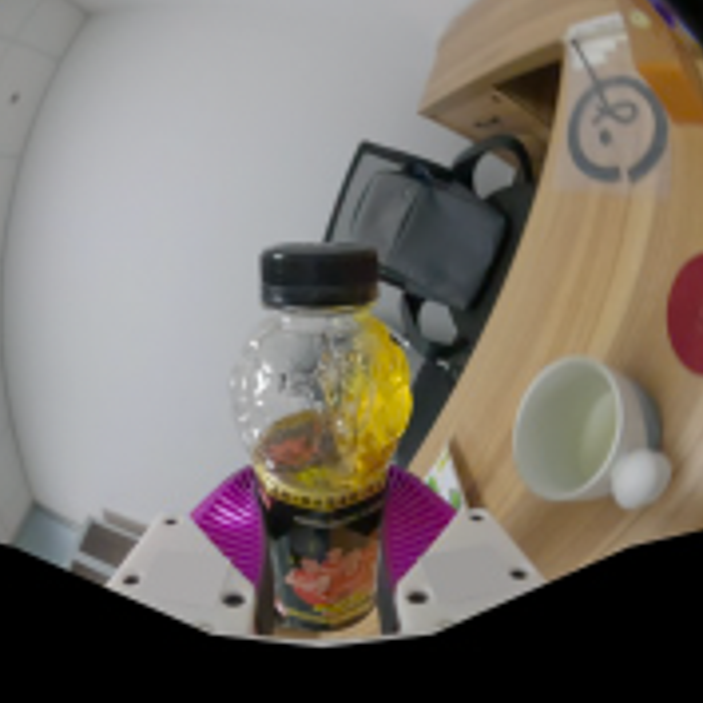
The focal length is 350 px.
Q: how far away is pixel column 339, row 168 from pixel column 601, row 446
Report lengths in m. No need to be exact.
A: about 1.4m
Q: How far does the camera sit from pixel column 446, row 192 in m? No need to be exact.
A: about 0.9m
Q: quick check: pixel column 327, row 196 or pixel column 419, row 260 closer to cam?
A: pixel column 419, row 260
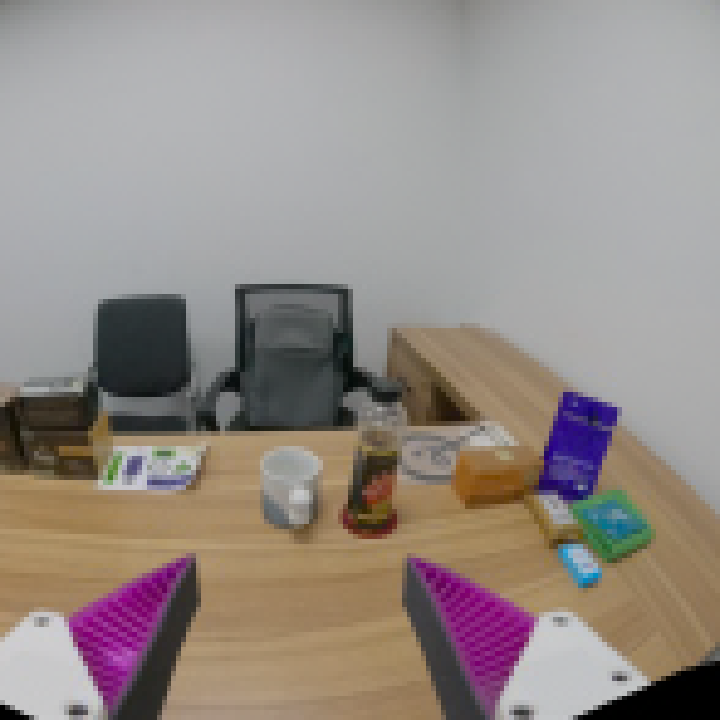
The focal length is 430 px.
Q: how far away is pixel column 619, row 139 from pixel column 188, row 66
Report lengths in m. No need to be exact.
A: about 1.6m
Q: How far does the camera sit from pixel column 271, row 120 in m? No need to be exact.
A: about 1.6m
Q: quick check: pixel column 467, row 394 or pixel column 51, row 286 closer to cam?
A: pixel column 467, row 394
